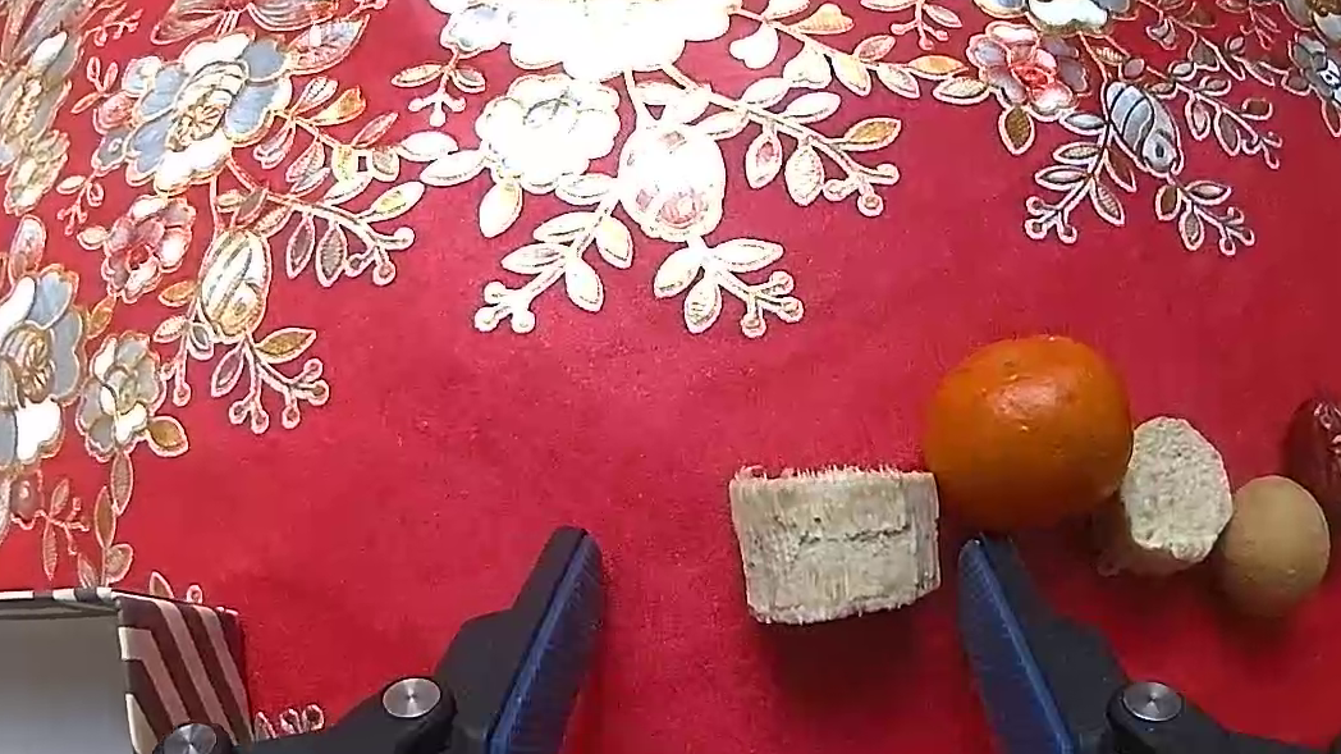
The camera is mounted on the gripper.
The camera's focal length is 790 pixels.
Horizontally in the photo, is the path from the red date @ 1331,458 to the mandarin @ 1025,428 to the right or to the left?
left
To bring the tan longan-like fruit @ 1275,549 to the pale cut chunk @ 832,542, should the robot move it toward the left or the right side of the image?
left
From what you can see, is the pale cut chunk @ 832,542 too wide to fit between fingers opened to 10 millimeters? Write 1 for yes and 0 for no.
1
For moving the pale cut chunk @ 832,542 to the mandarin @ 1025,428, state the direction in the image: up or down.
up
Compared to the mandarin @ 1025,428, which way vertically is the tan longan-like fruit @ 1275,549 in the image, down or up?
down
